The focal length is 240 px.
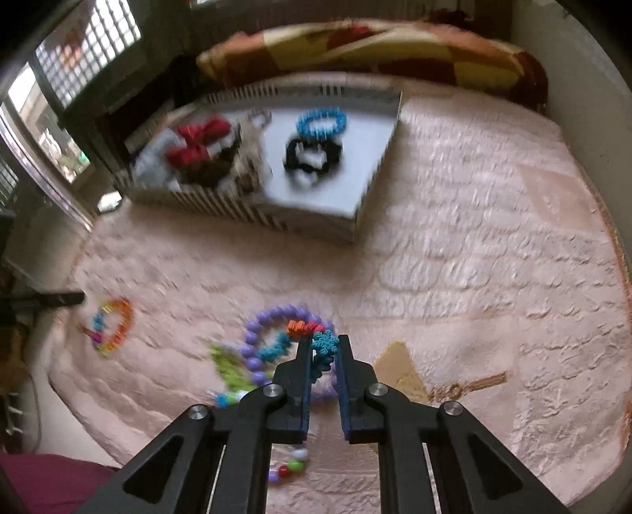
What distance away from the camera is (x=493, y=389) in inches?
4.61

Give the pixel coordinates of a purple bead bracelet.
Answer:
(264, 324)

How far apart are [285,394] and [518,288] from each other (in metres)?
0.183

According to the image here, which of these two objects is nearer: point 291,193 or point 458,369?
point 458,369

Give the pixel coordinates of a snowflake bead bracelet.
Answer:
(316, 341)

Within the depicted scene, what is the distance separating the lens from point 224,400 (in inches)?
5.19

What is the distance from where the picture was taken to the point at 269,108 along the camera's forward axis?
0.286 metres

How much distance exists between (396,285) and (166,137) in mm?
319

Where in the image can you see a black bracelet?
[312, 158]

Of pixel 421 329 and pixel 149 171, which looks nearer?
pixel 421 329

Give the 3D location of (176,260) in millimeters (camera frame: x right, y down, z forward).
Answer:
(-129, -17, 194)

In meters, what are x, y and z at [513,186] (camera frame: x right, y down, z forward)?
(0.209, -0.100, 0.184)

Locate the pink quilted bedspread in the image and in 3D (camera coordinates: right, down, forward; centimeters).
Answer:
(454, 257), at (10.1, -1.6, 16.1)

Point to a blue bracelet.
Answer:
(321,122)

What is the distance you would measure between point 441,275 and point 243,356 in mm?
146

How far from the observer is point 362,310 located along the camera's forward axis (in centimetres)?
15.5

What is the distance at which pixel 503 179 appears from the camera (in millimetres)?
189

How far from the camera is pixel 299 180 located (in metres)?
0.210

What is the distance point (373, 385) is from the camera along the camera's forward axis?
0.078 meters

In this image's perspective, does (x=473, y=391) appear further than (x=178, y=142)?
No

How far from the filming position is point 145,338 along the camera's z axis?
0.165 m

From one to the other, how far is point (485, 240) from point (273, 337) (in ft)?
0.591
